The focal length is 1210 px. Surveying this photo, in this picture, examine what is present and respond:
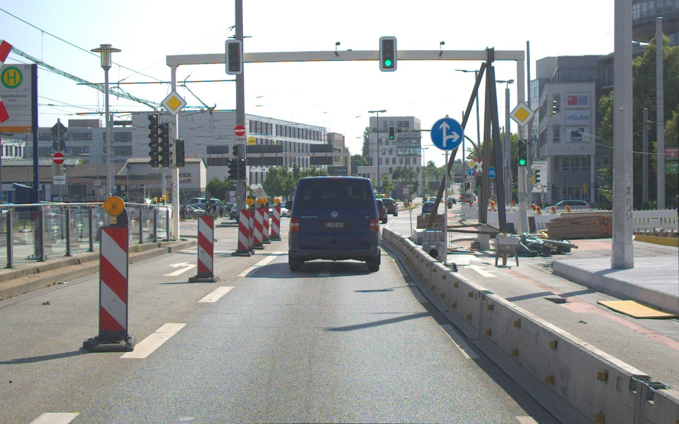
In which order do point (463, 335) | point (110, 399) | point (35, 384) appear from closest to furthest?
point (110, 399) < point (35, 384) < point (463, 335)

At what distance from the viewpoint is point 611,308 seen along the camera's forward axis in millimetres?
17458

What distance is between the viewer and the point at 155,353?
37.8 ft

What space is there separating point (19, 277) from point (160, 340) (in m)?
7.07

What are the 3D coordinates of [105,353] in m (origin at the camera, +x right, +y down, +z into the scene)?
(-2.24, 1.40, 11.69)

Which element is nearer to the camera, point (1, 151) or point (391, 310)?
point (391, 310)

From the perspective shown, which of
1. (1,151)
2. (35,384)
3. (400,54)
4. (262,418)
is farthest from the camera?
(1,151)

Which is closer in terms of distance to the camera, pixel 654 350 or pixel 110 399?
pixel 110 399

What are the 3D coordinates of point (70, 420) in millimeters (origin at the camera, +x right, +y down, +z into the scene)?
(-1780, 1414, 8072)

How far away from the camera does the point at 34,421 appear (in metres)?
8.15

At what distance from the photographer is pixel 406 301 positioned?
1735cm

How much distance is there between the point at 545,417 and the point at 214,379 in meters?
2.96

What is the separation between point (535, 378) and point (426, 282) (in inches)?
443

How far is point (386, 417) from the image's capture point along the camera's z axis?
8319 mm

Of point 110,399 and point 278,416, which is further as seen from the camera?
point 110,399

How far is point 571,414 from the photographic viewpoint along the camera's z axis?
8.23 metres

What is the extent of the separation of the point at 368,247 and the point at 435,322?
9.08 meters

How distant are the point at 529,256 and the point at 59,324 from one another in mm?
20031

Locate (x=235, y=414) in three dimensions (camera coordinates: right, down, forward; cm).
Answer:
(-70, 141, 832)

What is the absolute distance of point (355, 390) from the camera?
9373mm

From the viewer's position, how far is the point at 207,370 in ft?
34.6

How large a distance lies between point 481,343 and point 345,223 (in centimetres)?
1152

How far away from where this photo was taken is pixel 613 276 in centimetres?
2074
